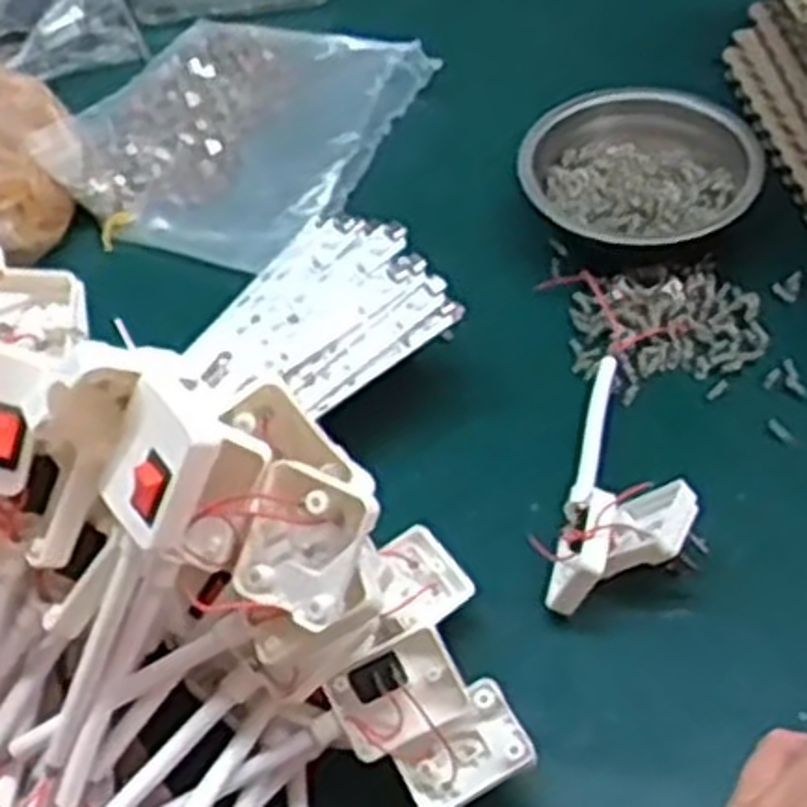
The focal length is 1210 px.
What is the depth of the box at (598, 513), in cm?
56.5
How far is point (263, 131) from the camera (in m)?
0.716
